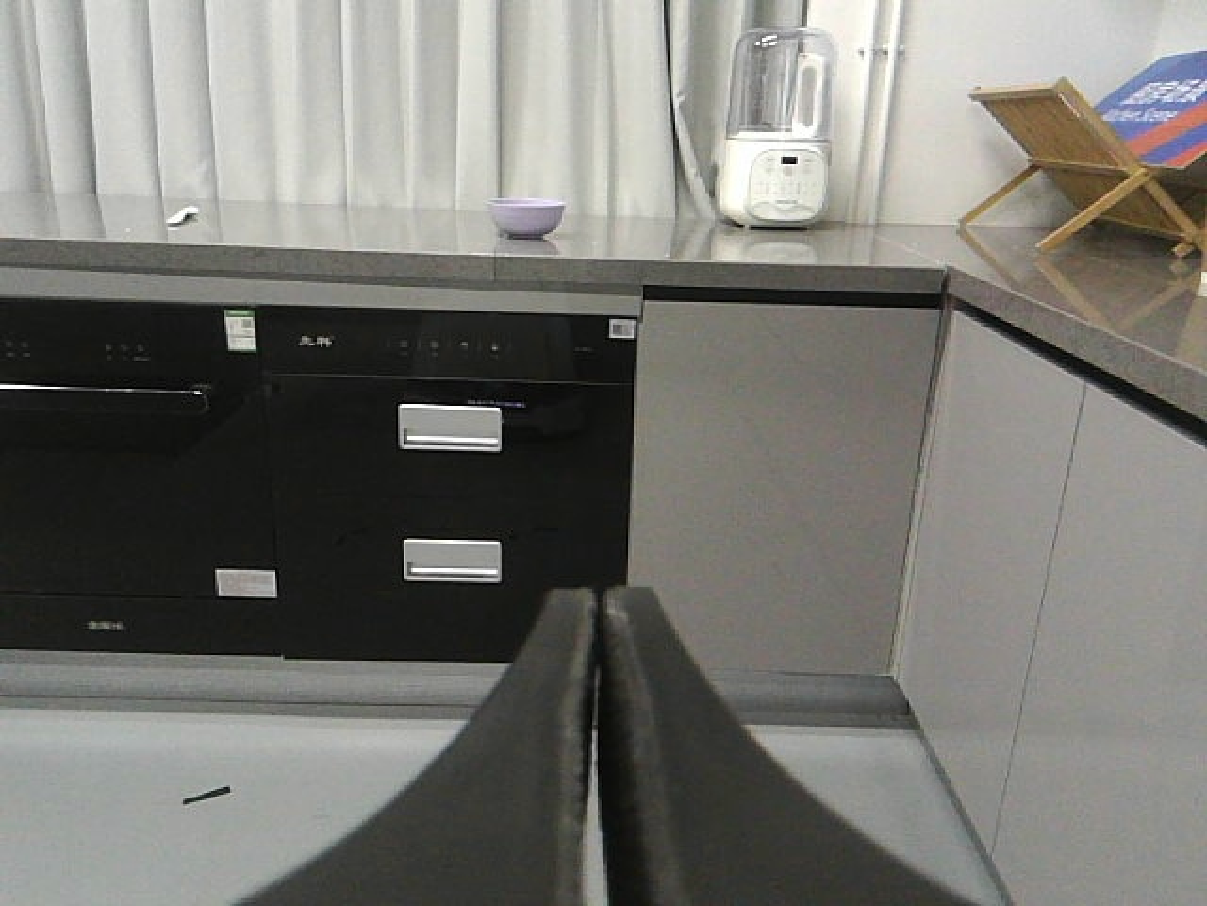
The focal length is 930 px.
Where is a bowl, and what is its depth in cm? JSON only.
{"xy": [525, 218], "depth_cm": 154.8}
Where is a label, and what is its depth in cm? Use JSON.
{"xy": [232, 584], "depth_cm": 159.7}
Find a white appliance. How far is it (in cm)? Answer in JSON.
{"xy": [774, 184], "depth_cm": 178.2}
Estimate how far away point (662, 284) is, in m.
1.417
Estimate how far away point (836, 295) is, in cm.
143.3
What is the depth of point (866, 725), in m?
1.677
